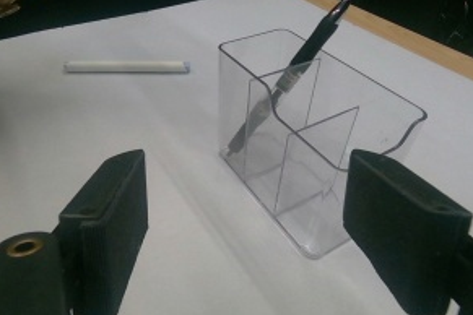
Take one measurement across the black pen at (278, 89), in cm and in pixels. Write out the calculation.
Real size ~ 13.6 cm
Edge pixels: (228, 154), (349, 0)
Apparent size = sqrt((349 - 228)**2 + (154 - 0)**2) = 196 px
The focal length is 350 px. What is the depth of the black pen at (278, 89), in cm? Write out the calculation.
Distance = focal length * real size / apparent size = 350 * 13.6 / 196 = 24.3 cm
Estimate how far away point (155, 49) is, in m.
0.458
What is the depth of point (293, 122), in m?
0.275
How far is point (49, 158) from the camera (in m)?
0.309
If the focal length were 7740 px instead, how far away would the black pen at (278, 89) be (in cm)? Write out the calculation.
Distance = focal length * real size / apparent size = 7740 * 13.6 / 196 = 537.1 cm
